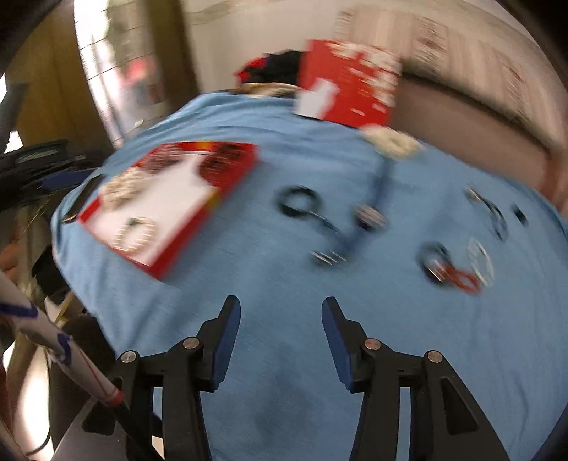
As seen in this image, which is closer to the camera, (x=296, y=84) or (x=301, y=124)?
(x=301, y=124)

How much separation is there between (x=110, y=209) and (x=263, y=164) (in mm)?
293

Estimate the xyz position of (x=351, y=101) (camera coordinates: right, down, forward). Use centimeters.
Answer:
(16.7, -34.0, 41.6)

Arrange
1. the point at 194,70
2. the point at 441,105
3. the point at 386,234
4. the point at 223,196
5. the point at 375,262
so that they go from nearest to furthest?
the point at 375,262 → the point at 386,234 → the point at 223,196 → the point at 441,105 → the point at 194,70

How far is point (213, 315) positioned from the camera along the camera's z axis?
0.190 metres

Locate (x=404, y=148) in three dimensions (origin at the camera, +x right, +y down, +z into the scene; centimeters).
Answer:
(23.7, -18.6, 34.2)

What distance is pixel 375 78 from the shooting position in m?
0.357

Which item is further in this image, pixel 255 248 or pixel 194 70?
pixel 194 70

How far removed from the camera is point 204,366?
0.218ft

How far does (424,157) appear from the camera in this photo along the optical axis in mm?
364

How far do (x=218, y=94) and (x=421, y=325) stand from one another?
2.713 ft

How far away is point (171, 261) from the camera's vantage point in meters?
0.231

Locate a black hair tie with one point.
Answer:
(298,202)

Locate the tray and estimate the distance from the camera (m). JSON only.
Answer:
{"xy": [227, 192], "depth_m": 0.304}

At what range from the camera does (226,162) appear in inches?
11.97

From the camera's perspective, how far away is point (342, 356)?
7.7 cm

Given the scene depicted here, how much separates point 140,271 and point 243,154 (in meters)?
0.233

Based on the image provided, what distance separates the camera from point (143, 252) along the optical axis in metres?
0.239

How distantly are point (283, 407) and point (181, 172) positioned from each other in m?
0.382
